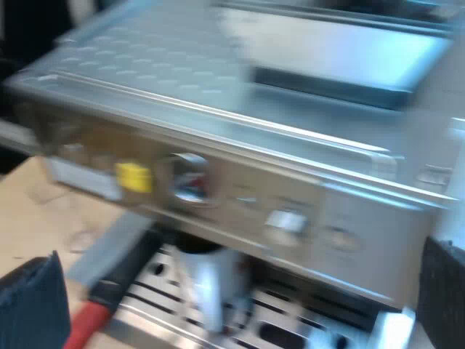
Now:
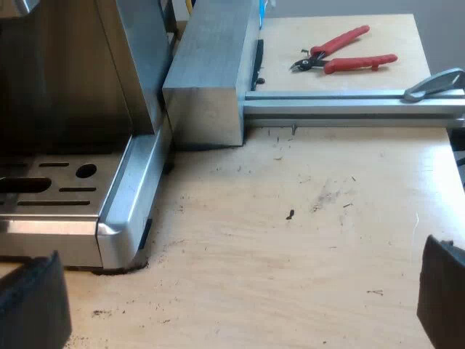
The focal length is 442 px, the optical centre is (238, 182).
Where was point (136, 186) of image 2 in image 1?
out of view
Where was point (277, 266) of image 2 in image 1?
out of view
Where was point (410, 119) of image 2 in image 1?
out of view
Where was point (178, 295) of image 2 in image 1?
out of view
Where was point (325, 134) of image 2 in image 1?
out of view
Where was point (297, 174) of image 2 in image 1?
out of view
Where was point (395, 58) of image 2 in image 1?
out of view
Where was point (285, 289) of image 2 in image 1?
out of view
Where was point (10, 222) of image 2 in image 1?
out of view
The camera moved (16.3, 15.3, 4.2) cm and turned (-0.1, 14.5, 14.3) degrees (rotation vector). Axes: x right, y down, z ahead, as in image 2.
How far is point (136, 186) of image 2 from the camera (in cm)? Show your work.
Same point in image 1: out of view, so can't triangulate
Depth by eye ~ 40.5 cm
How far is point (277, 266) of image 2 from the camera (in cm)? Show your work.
Same point in image 1: out of view, so can't triangulate
Depth by eye ~ 39.1 cm
